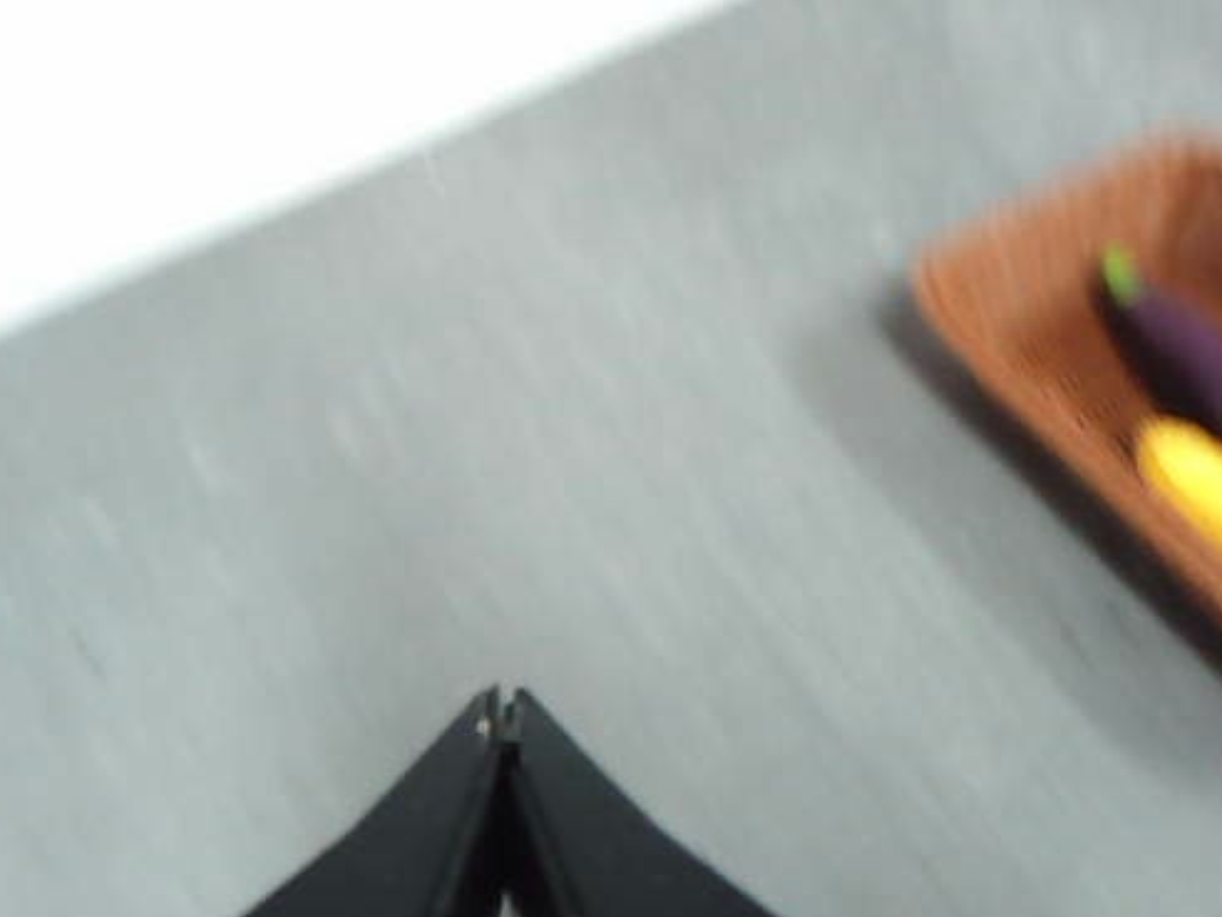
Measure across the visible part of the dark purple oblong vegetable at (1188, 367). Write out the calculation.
Real size: about 4.2 cm
Edge pixels: (1161, 401), (1219, 330)
Size in the image = sqrt((1219 - 1161)^2 + (401 - 330)^2) = 92 px
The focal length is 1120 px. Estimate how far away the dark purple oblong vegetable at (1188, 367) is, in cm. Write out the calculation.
Depth = focal length * real size / size in the image = 1120 * 4.2 / 92 = 51.1 cm
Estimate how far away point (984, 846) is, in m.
0.47
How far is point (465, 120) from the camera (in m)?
0.82
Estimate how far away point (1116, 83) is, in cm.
73.5
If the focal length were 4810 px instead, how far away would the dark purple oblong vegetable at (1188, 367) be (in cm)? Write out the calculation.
Depth = focal length * real size / size in the image = 4810 * 4.2 / 92 = 219.6 cm
